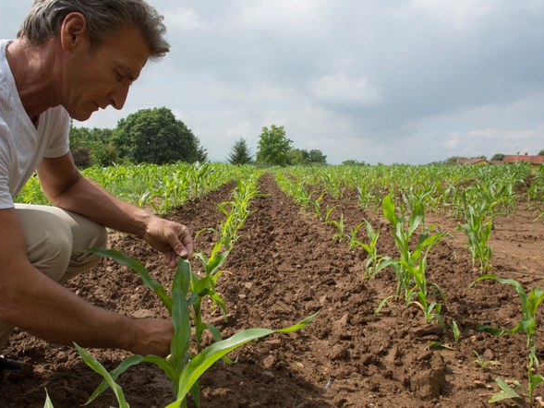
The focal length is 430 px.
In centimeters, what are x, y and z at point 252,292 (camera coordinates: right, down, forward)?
(-12, 54, 264)

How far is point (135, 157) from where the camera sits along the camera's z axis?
163ft

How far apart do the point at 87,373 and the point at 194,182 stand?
600cm

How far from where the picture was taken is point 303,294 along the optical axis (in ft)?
8.73

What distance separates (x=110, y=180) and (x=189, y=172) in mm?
1695

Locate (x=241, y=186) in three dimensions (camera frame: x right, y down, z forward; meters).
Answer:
(-0.42, -0.24, 5.83)

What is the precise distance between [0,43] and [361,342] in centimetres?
188

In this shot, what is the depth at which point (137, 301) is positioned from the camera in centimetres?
234

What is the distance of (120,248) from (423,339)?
7.75 feet

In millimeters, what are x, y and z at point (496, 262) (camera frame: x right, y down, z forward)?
(1675, 443, 3453)

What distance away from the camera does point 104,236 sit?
1.93 m

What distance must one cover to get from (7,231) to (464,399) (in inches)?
63.7

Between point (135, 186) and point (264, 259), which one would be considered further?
point (135, 186)

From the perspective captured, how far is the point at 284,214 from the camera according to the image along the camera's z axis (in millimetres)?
6530

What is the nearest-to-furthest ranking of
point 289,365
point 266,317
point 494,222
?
point 289,365
point 266,317
point 494,222

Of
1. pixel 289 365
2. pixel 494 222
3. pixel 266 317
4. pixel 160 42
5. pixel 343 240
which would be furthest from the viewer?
pixel 494 222

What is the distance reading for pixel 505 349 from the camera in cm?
197

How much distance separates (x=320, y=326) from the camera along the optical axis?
2226 millimetres

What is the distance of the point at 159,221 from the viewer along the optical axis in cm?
176

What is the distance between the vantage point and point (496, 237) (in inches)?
182

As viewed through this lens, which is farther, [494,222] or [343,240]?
[494,222]

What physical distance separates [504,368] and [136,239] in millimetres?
2820
